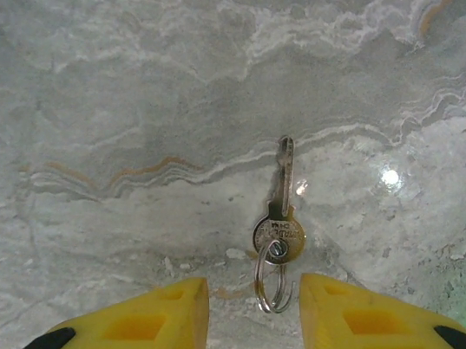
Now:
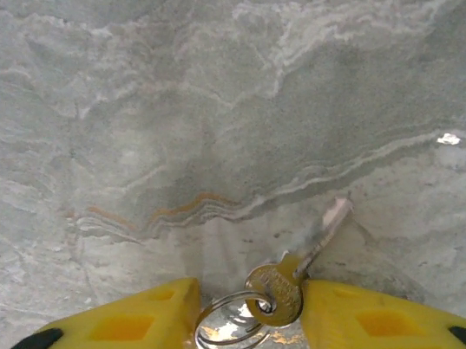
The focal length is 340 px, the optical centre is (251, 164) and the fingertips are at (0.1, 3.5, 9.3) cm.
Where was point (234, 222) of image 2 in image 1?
[195, 185]
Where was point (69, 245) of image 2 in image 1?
[17, 201]
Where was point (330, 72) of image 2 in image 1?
[287, 68]
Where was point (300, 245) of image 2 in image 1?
[251, 208]
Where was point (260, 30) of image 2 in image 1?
[238, 25]
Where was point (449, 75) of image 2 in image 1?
[367, 85]
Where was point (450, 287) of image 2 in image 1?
[357, 245]
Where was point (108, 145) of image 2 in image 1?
[81, 103]
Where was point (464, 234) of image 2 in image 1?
[369, 203]
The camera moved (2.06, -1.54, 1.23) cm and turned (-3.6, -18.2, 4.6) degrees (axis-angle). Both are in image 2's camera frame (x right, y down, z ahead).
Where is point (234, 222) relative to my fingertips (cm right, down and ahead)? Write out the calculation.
Same point in image 1: (195, 185)
Lens distortion: small
Without the rotation = (195, 185) rotated by (3.6, 18.2, -4.6) degrees = (305, 163)
Shift in x = 305 - 234 = 71 px
Pixels from centre = 305 - 251 = 54 px
Depth = (focal length * move right - pixels from centre * move ahead) / shift = (340 * 2.06 - 54 * 1.23) / 71 = (700.4 - 66.42) / 71 = 633.98 / 71 = 8.9 cm
Right of the camera = (x - centre x) * depth / focal length = (234 - 251) * 8.9 / 340 = -0.4 cm
Down from the camera = (y - centre y) * depth / focal length = (222 - 164) * 8.9 / 340 = 1.5 cm
Offset = (right, down, depth) - fingertips = (-0.4, 1.5, 8.9) - (0.1, 3.5, 9.3) = (-0.5, -2.0, -0.4) cm
Would closing now pinch that exact spot? no
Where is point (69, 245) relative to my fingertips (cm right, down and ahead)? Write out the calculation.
Same point in image 1: (17, 201)
Lens distortion: small
Without the rotation = (17, 201) rotated by (3.6, 18.2, -4.6) degrees = (154, 188)
Shift in x = 154 - 69 = 85 px
Pixels from centre = 154 - 251 = -97 px
Depth = (focal length * move right - pixels from centre * move ahead) / shift = (340 * 2.06 - (-97) * 1.23) / 85 = (700.4 - (-119.31)) / 85 = 819.71 / 85 = 9.6 cm
Right of the camera = (x - centre x) * depth / focal length = (69 - 251) * 9.6 / 340 = -5.1 cm
Down from the camera = (y - centre y) * depth / focal length = (245 - 164) * 9.6 / 340 = 2.3 cm
Offset = (right, down, depth) - fingertips = (-5.1, 2.3, 9.6) - (0.1, 3.5, 9.3) = (-5.2, -1.2, 0.3) cm
Would closing now pinch that exact spot? no
